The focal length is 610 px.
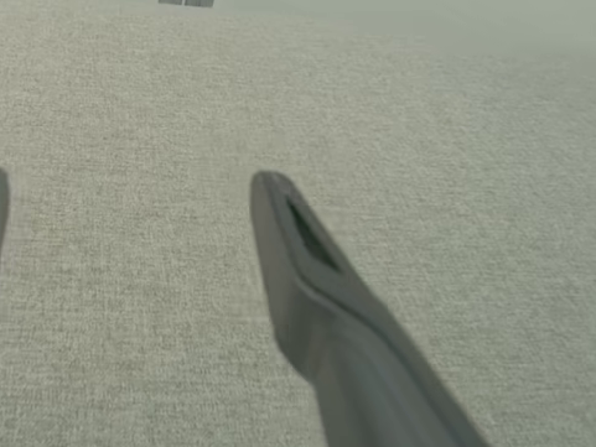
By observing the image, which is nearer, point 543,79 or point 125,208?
point 125,208

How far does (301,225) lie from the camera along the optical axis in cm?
9.6

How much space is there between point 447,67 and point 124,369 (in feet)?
1.086

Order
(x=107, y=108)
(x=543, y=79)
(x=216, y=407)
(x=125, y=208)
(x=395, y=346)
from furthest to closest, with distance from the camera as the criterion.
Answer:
(x=543, y=79) > (x=107, y=108) > (x=125, y=208) > (x=216, y=407) > (x=395, y=346)

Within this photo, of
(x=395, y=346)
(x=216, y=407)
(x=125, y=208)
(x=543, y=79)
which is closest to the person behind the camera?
(x=395, y=346)

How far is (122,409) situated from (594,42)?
1.018m

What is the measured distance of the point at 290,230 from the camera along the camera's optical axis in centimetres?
9.4

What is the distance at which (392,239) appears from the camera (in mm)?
282

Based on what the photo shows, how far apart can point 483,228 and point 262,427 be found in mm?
152

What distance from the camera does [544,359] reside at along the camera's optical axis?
0.260 meters

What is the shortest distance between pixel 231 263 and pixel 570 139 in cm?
24.2

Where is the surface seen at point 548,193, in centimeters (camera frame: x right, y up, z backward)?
(11.8, 1.6, -34.2)

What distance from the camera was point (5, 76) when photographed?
0.295 m

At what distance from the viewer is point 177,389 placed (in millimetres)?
201

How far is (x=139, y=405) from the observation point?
193 mm

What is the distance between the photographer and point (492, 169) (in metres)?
0.346

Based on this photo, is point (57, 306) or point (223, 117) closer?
point (57, 306)

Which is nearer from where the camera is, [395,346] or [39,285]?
[395,346]

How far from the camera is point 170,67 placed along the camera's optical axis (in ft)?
1.144

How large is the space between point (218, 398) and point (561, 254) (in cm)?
17.7

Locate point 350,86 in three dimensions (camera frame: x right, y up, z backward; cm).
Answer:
(3.1, 8.4, -38.5)

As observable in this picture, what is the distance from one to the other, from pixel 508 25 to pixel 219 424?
885 mm

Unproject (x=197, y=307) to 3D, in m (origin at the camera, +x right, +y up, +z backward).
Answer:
(-0.036, -0.031, -0.225)
